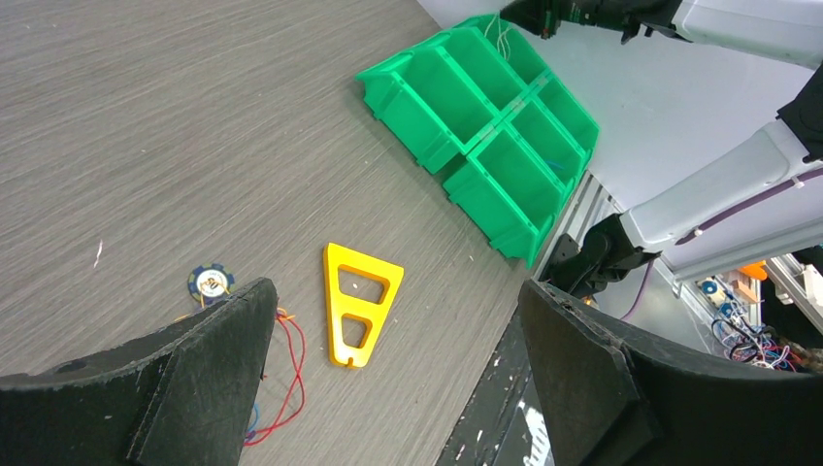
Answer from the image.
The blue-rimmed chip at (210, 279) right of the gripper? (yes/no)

no

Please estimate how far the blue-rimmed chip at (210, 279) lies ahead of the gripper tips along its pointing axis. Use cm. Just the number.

14

